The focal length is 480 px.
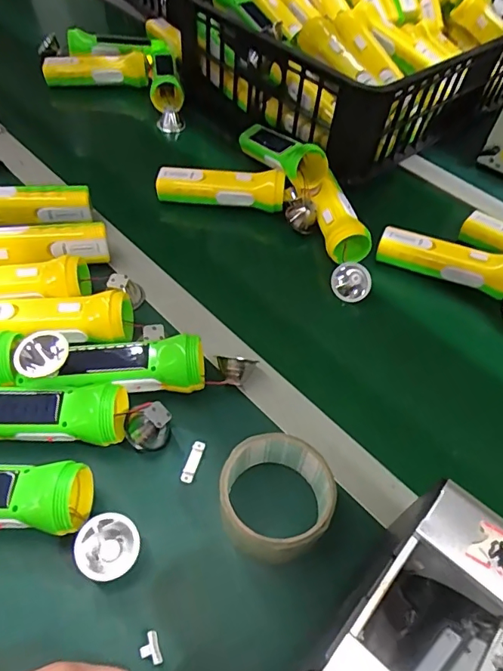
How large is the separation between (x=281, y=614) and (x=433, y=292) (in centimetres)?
42.5

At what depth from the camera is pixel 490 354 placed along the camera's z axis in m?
0.64

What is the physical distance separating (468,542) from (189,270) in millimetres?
543

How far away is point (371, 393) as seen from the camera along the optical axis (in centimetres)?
76.3

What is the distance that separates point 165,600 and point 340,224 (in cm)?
42.1

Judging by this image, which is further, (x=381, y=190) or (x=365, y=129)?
(x=381, y=190)

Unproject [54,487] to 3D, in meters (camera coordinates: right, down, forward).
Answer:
(-0.148, 0.114, 0.358)

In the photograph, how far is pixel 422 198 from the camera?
0.80 m

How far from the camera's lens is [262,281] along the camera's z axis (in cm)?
70.6

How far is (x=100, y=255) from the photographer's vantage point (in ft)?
1.75

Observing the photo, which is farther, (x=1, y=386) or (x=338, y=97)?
(x=338, y=97)

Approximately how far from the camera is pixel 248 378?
0.46 metres

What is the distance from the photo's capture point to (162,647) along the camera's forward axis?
1.102 ft

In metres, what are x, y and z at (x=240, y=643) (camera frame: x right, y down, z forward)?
(-0.008, 0.217, 0.338)

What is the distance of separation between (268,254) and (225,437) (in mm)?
317

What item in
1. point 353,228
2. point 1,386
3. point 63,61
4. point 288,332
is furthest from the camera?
point 63,61

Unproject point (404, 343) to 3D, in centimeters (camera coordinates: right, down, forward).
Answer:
(21.9, 1.1, 68.7)

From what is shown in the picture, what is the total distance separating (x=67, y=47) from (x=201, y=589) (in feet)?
3.05

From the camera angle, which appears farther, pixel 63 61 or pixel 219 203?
pixel 63 61

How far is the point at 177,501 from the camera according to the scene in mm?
400

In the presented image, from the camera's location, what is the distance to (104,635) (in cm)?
33.7

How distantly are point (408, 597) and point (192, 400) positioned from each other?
0.24 meters

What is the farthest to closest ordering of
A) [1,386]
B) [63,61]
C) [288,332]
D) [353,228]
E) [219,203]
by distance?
[63,61] > [288,332] > [219,203] > [353,228] > [1,386]
